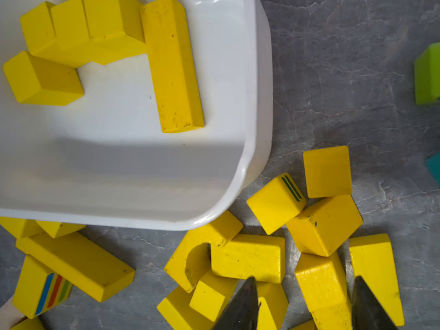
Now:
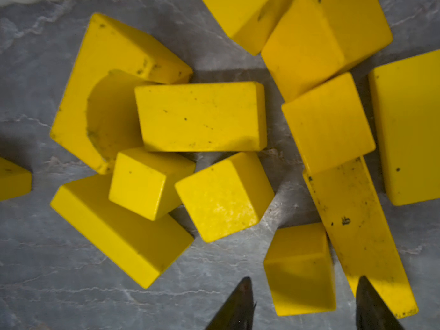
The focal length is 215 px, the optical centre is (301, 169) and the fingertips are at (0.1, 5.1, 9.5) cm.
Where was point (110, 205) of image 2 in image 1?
[189, 309]
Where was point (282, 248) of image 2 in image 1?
out of view
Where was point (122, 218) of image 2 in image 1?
[193, 317]
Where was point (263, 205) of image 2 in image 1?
[281, 319]
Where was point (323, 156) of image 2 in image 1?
[317, 303]
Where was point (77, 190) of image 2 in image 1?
[173, 300]
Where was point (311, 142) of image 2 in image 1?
[310, 294]
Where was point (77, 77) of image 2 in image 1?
[185, 243]
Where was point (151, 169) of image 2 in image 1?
[216, 292]
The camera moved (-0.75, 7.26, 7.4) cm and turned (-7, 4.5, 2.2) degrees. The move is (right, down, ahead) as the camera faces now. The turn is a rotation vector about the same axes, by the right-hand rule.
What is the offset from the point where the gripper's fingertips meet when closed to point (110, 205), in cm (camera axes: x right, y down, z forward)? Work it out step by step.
Match in image 1: (189, 309)
Lens distortion: small, but non-square pixels can throw off triangulation
Depth by eye ~ 10.8 cm
Right of the camera ~ -9.7 cm
Down from the camera ~ 1.7 cm
Offset = (right, down, depth) - fingertips = (-9.7, 1.7, 10.8) - (0.1, 5.1, 9.5) = (-9.8, -3.4, 1.3) cm
Would closing now pinch that exact spot? no
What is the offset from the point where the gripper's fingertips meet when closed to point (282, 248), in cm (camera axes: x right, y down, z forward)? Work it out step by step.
Match in image 1: out of view, so can't triangulate
Depth by eye ~ 10.6 cm
Right of the camera ~ -1.0 cm
Down from the camera ~ 3.7 cm
Offset = (right, down, depth) - fingertips = (-1.0, 3.7, 10.6) - (0.1, 5.1, 9.5) = (-1.1, -1.4, 1.1) cm
Would closing now pinch that exact spot? no
